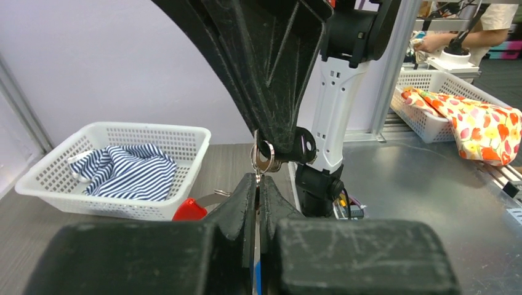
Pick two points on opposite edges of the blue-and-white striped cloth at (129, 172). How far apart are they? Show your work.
Actual span ≈ 23.9 cm
Edge pixels: (72, 172), (175, 172)
Apparent span = 175 - 72 = 103 px
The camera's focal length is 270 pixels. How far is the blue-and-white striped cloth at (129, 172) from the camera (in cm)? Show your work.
Distance from the camera = focal length · actual span / apparent span = 270 · 23.9 / 103 = 62.7 cm
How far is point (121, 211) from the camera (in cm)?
54.0
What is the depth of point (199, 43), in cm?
13.5
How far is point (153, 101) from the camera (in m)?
0.752
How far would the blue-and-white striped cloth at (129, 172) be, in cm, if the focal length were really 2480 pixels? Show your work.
Distance from the camera = focal length · actual span / apparent span = 2480 · 23.9 / 103 = 575.5 cm
